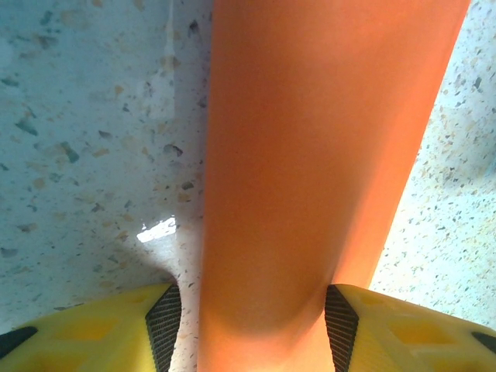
**Question:** Give the depth of the strip at pixel (310, 155) relative to the camera.
[a] 7.7 cm [b] 24.9 cm [c] 13.8 cm
**Answer:** a

**Question:** Please check if the fingers are aligned to the strip at pixel (310, 155) within 1.9 cm.
[a] No [b] Yes
**Answer:** a

